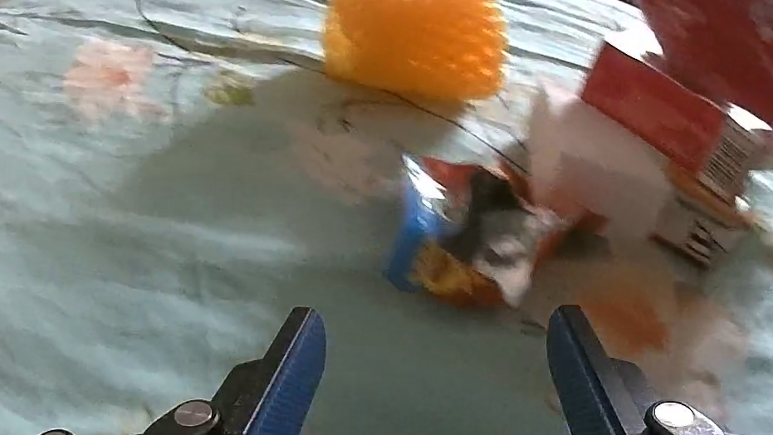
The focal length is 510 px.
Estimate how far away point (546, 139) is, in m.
0.195
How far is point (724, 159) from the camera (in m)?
0.184
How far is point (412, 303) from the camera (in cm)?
16.5
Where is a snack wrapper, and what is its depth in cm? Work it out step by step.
Position in the image: (472, 241)
Endpoints: (402, 224), (551, 248)
Size in the image = √((551 - 402)² + (248 - 224)²) = 151 px
Actual size ≈ 5.1 cm
Distance from the camera = focal length · actual size / size in the image = 510 · 5.1 / 151 = 17.2 cm
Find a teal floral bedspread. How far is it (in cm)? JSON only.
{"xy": [98, 174], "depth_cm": 16.6}
